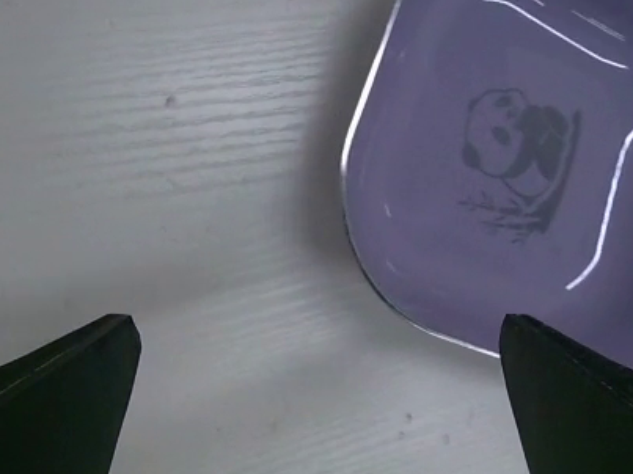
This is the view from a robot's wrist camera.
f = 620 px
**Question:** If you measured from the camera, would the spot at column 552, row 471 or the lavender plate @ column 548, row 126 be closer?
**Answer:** The spot at column 552, row 471

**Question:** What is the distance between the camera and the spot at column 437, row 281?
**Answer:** 21.2cm

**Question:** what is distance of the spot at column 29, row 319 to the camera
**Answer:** 18.7cm

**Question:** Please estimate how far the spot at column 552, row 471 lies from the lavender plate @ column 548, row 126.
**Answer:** 14.8cm

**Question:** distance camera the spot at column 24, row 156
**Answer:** 18.6cm

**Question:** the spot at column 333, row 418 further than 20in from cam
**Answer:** No

